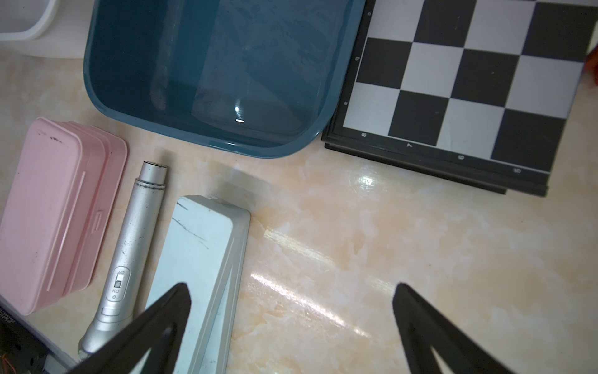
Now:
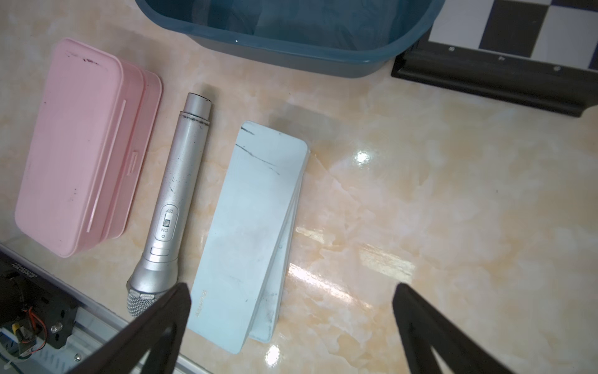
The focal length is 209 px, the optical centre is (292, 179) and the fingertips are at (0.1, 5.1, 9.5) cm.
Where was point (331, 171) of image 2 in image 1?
[273, 235]
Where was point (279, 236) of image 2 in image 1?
[210, 306]
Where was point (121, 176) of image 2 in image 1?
[84, 236]
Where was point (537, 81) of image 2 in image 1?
[443, 168]
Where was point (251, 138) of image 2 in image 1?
[185, 213]
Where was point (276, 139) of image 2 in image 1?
[206, 215]
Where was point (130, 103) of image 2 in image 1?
[91, 172]
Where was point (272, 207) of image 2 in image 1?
[202, 279]
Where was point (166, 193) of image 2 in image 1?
[119, 255]
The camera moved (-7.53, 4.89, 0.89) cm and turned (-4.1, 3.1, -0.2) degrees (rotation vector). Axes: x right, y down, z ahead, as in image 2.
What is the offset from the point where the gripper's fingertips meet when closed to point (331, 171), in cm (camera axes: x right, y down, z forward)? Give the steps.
Match in image 1: (273, 235)
Lens distortion: small
Without the rotation = (273, 235) rotated by (4.1, -3.1, 0.2) degrees = (262, 219)
Disparity in x = 262 - 331 = -69 px
Pixels from centre = 262 - 292 = -30 px
Depth = (focal length × move right - pixels from centre × move ahead) / disparity = (209 × (-7.53) - (-30) × 0.89) / (-69) = (-1573.77 - (-26.7)) / (-69) = -1547.07 / (-69) = 22.4 cm
Right of the camera = (x - centre x) × depth / focal length = (331 - 292) × 22.4 / 209 = 4.2 cm
Down from the camera = (y - centre y) × depth / focal length = (171 - 179) × 22.4 / 209 = -0.9 cm
From the fingertips = (right, down, depth) - fingertips = (4.2, -0.9, 22.4) - (0.1, 5.1, 9.5) = (4.1, -6.0, 12.9) cm
Between the fingers? no
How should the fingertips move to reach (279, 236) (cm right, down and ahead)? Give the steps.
Match in image 1: (210, 306)
Lens distortion: small
Without the rotation = (210, 306) rotated by (4.1, -3.1, 0.2) degrees = (200, 289)
Disparity in x = 200 - 279 = -79 px
Pixels from centre = 200 - 292 = -92 px
Depth = (focal length × move right - pixels from centre × move ahead) / disparity = (209 × (-7.53) - (-92) × 0.89) / (-79) = (-1573.77 - (-81.88)) / (-79) = -1491.89 / (-79) = 18.9 cm
Right of the camera ≈ -1.2 cm
Down from the camera ≈ 4.8 cm
From the fingertips = (right, down, depth) - fingertips = (-1.2, 4.8, 18.9) - (0.1, 5.1, 9.5) = (-1.3, -0.3, 9.4) cm
Between the fingers? no
